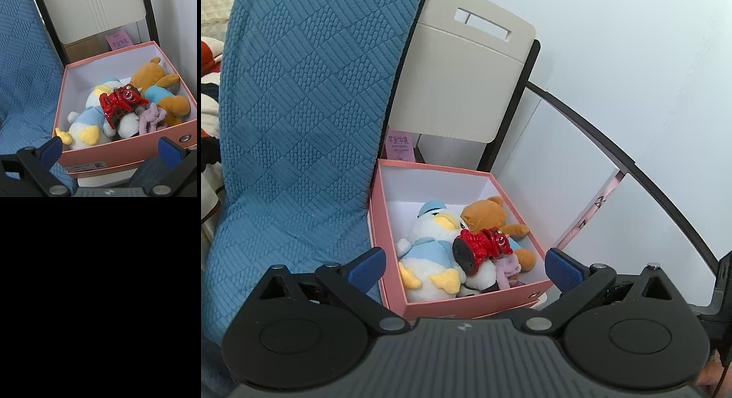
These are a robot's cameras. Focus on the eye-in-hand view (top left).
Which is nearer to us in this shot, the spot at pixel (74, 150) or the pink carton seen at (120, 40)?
the spot at pixel (74, 150)

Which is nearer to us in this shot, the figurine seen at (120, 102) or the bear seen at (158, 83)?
the figurine

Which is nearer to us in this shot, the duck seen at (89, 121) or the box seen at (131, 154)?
the box

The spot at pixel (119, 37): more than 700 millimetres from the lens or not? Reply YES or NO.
YES

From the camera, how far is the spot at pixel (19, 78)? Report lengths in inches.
21.7 inches

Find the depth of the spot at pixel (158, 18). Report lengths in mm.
733 millimetres

